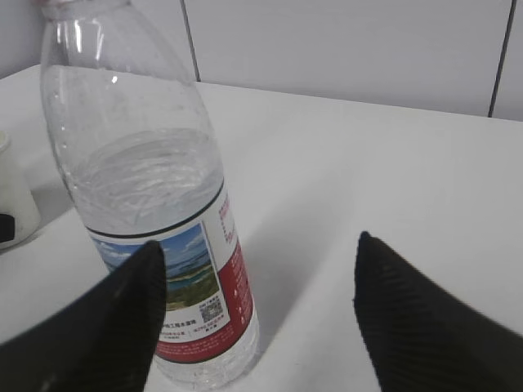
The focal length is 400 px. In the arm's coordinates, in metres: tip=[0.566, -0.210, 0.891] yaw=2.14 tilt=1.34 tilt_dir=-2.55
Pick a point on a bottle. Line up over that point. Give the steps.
Bottle: at (172, 196)
Spot straight below the gripper: below the picture
Gap right in the picture ≈ -0.034 m
Gap up in the picture ≈ 0.042 m
Picture right, in the arm's axes = (cos(yaw), sin(yaw)) = (cos(2.14), sin(2.14)) = (-0.539, 0.842)
Picture up, in the arm's axes = (-sin(yaw), cos(yaw)) = (-0.842, -0.539)
Move = gap right · picture right + gap up · picture up = -0.034 · (-0.539, 0.842) + 0.042 · (-0.842, -0.539) = (-0.017, -0.051) m
New position = tip + move = (0.566, -0.210) + (-0.017, -0.051) = (0.549, -0.261) m
Distance to move = √((-0.017)² + (-0.051)²) = 0.054 m
Lined up before the move (within 0.02 m)? 0.054 ≥ 0.02, so no
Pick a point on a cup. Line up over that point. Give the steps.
Cup: at (19, 211)
Spot straight below the gripper: below the picture
Gap right in the picture ≈ -0.220 m
Gap up in the picture ≈ 0.194 m
Picture right, in the arm's axes = (cos(yaw), sin(yaw)) = (cos(2.14), sin(2.14)) = (-0.539, 0.842)
Picture up, in the arm's axes = (-sin(yaw), cos(yaw)) = (-0.842, -0.539)
Move = gap right · picture right + gap up · picture up = -0.220 · (-0.539, 0.842) + 0.194 · (-0.842, -0.539) = (-0.045, -0.290) m
New position = tip + move = (0.566, -0.210) + (-0.045, -0.290) = (0.521, -0.500) m
Distance to move = √((-0.045)² + (-0.290)²) = 0.293 m
Lined up before the move (within 0.02 m)? 0.293 ≥ 0.02, so no
